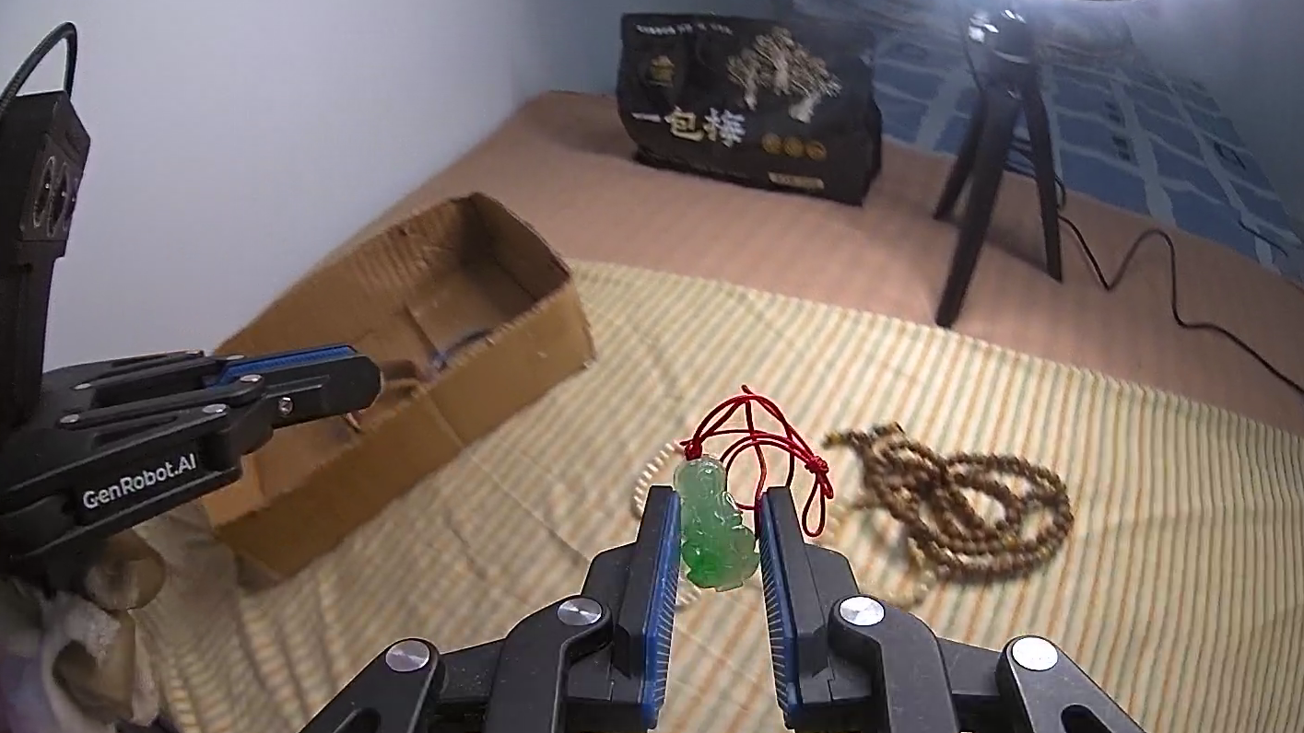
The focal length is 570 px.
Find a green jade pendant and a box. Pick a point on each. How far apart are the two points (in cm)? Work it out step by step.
Green jade pendant: pixel (718, 549), depth ≈ 11.9 cm
Box: pixel (456, 299), depth ≈ 37.6 cm
Offset across the image ≈ 20.7 cm
Depth offset = 37.6 − 11.9 = 25.7 cm
Straight-line distance = √(offset across the image² + depth offset²) = √(20.7² + 25.7²) = 33.0 cm
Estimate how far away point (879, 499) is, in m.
0.257
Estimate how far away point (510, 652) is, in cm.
6.8
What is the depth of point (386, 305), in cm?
37.0
